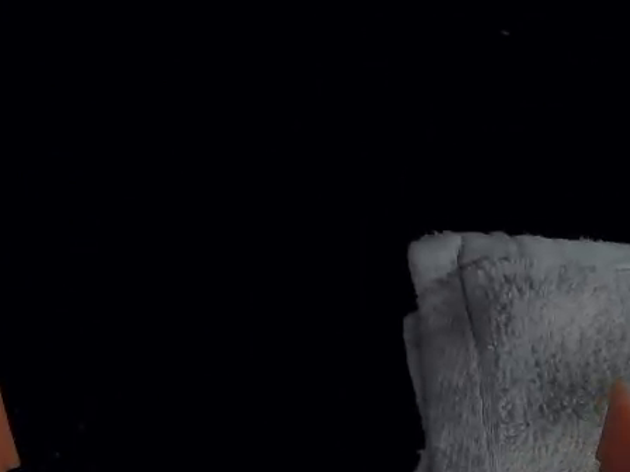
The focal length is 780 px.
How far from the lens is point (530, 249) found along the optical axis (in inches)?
6.88

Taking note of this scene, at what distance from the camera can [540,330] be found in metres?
0.164

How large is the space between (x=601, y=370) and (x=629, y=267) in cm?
2.9

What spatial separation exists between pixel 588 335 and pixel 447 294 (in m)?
0.034

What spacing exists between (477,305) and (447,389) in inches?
0.79

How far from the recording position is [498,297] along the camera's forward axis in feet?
0.553

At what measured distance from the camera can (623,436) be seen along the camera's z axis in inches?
4.47

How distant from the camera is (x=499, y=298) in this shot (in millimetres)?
168

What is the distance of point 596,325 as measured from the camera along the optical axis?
0.542ft

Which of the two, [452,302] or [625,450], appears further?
[452,302]

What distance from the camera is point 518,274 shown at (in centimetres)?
17.1

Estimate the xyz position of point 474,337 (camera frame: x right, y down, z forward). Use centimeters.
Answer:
(3.5, 2.2, 16.6)

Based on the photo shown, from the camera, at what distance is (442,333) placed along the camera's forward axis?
0.554ft

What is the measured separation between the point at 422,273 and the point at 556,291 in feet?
0.103

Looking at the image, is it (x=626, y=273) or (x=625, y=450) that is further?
(x=626, y=273)

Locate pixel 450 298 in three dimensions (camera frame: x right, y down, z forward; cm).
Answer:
(3.0, 1.4, 17.1)

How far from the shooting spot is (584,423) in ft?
0.512

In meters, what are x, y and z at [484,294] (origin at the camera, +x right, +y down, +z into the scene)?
(0.038, 0.013, 0.170)
